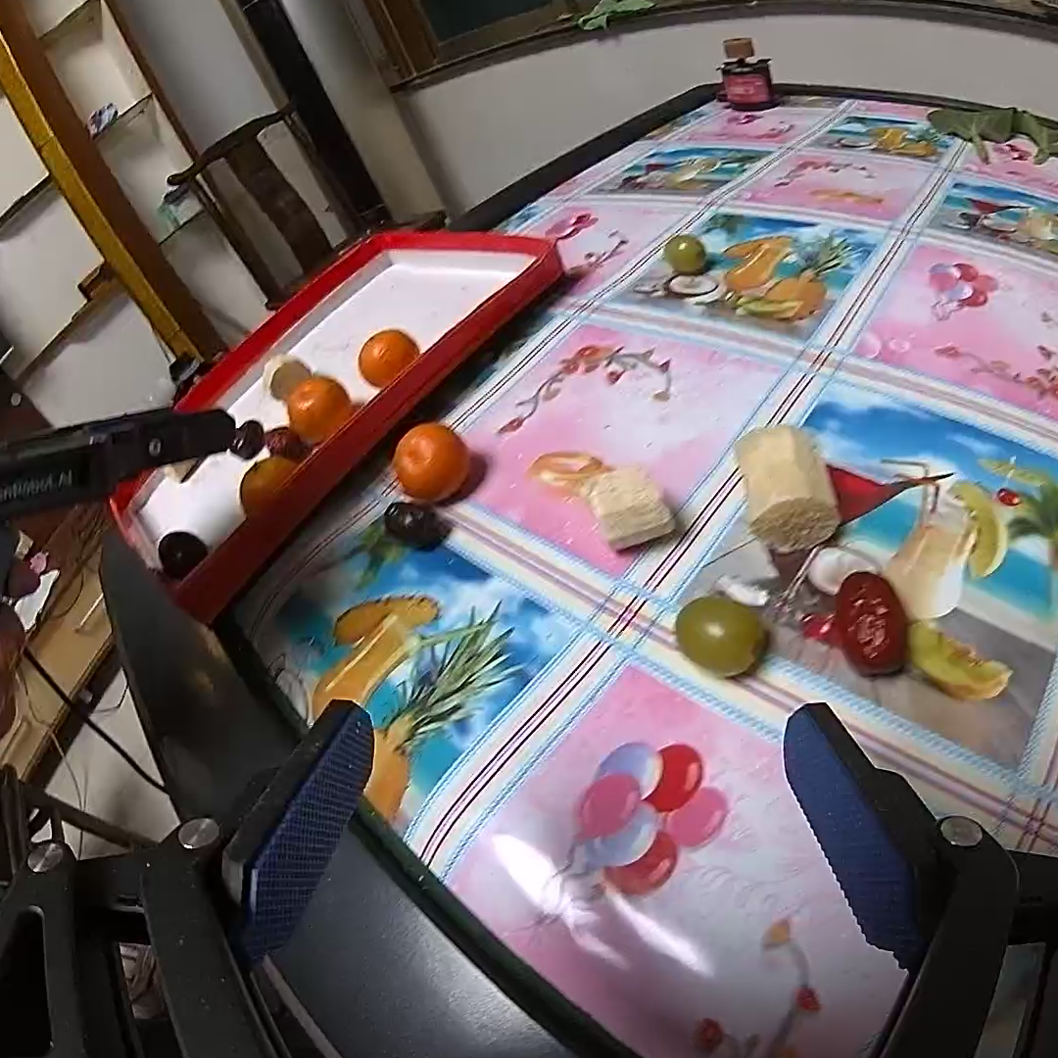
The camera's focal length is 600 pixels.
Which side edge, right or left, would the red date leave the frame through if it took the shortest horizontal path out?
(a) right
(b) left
a
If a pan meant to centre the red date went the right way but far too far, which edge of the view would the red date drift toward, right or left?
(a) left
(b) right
a
